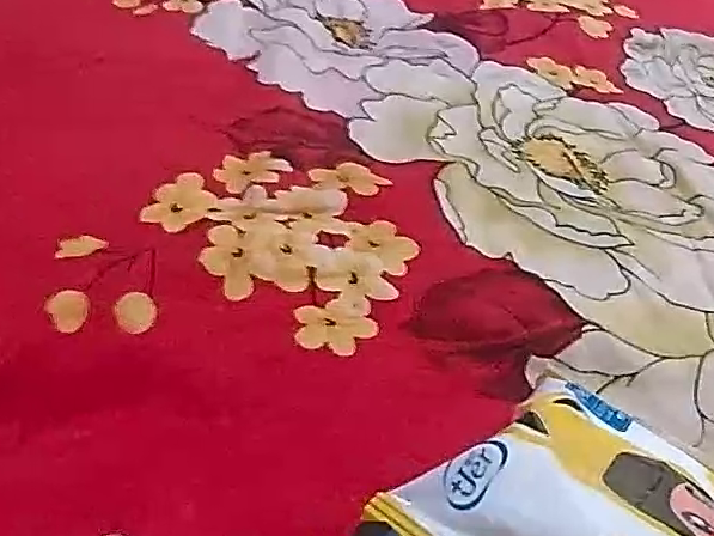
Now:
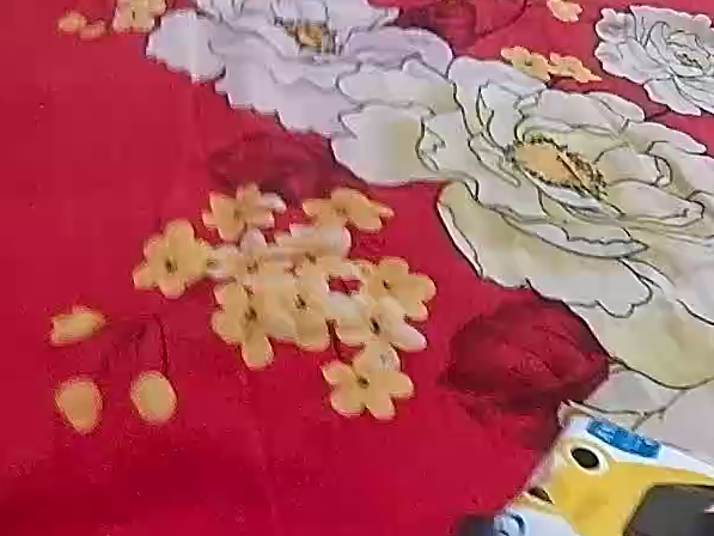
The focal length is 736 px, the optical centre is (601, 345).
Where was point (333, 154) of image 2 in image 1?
[347, 132]
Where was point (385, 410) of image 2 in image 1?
[346, 348]
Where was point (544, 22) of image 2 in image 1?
[574, 36]
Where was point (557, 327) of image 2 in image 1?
[533, 293]
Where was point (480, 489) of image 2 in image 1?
[427, 428]
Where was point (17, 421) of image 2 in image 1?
[9, 319]
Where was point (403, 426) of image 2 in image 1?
[361, 363]
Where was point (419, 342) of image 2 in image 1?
[392, 294]
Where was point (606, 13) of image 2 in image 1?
[636, 33]
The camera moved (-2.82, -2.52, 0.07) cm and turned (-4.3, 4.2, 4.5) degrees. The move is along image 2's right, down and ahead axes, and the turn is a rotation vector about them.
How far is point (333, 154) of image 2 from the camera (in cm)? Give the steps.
In image 1: (347, 132)
Lens distortion: too large to triangulate
Depth ~ 26.1 cm
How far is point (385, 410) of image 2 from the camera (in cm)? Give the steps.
In image 1: (346, 348)
Lens distortion: too large to triangulate
Depth ~ 19.4 cm
